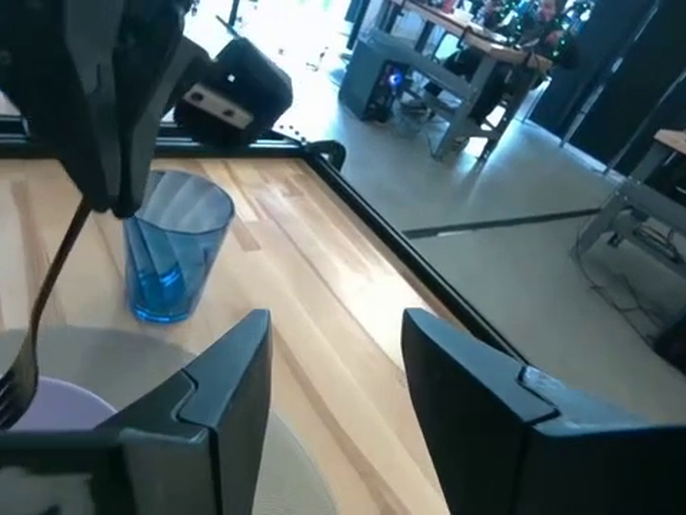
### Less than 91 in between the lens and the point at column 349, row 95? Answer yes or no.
no

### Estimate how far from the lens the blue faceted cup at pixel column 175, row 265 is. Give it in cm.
35.8 cm

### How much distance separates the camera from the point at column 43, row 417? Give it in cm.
24.5 cm

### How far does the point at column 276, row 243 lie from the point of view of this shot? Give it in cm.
55.2 cm

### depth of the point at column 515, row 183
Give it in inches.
141.3 in

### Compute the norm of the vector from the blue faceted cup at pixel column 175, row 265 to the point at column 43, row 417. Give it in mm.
144 mm

